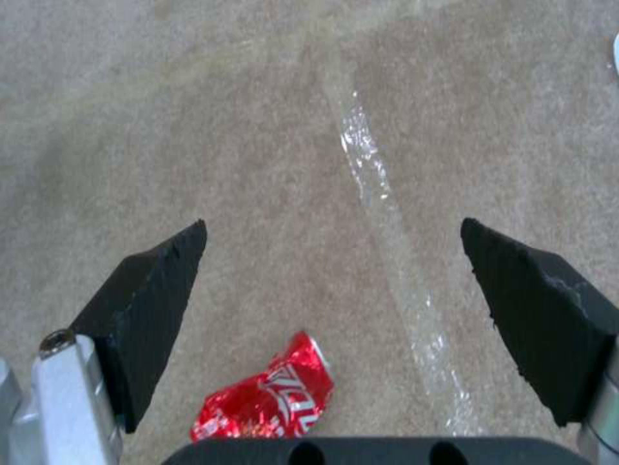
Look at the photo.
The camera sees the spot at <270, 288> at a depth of 0.317 meters.
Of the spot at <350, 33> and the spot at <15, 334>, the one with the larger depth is the spot at <350, 33>.
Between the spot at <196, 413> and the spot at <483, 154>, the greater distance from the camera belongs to the spot at <483, 154>.
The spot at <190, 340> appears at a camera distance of 0.300 meters.
